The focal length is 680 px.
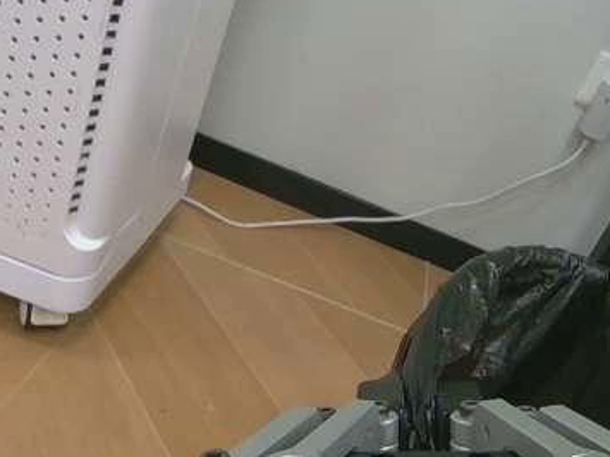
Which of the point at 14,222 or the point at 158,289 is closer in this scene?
the point at 14,222

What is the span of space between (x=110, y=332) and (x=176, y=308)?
9.2 cm

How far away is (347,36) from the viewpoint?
1.023m

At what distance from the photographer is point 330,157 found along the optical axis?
3.643 ft

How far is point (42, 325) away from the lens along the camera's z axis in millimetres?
741

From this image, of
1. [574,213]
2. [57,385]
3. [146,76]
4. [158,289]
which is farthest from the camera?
[574,213]

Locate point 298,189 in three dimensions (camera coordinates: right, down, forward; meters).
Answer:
(-0.009, -0.064, 1.138)

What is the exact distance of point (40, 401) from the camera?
2.159ft

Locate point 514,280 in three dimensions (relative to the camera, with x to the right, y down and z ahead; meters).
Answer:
(0.083, 0.021, 0.262)

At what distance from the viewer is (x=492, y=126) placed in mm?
1035

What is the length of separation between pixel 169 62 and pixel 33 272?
234 mm

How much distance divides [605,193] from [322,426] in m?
0.994

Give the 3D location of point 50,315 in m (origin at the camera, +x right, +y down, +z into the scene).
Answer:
(-0.251, 0.087, 0.706)

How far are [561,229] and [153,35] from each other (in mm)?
764

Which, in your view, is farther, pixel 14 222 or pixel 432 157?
pixel 432 157

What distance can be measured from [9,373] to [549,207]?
80.2 centimetres

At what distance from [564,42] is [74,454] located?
0.824 meters

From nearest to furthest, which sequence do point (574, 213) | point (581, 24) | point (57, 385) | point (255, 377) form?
1. point (57, 385)
2. point (255, 377)
3. point (581, 24)
4. point (574, 213)

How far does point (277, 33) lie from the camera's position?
1042 millimetres

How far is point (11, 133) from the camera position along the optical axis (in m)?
0.605

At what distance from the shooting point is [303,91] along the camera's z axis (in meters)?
1.074

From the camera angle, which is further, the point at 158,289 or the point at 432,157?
the point at 432,157

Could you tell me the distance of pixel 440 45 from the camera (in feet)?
3.281
